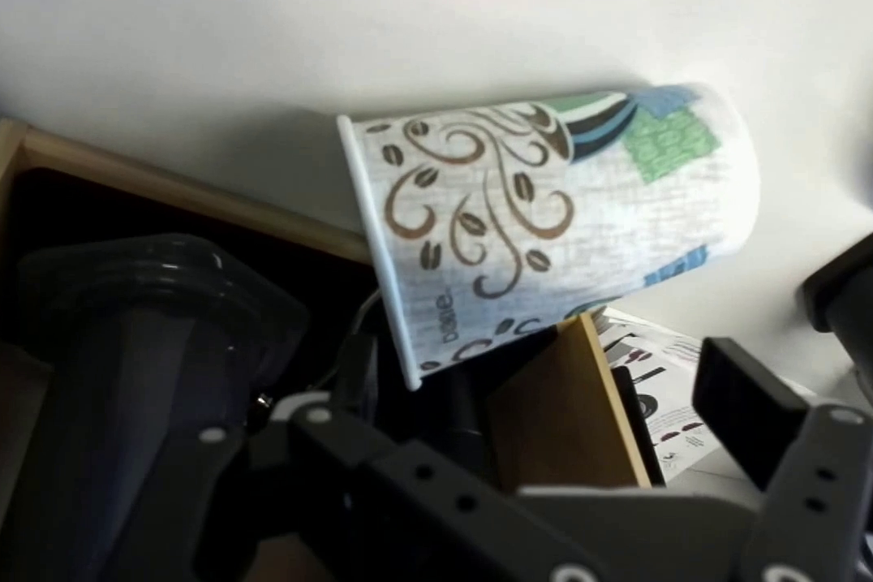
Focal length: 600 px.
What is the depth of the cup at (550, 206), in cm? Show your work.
True span ≈ 11.5 cm
Opposite edges: (371, 253), (754, 153)
Span in the image = √((754 − 371)² + (253 − 153)²) = 396 px
Depth = focal length × true span ÷ span in the image = 600 × 11.5 ÷ 396 = 17.4 cm
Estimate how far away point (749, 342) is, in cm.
34.5
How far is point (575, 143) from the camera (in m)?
0.167
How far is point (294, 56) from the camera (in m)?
0.185
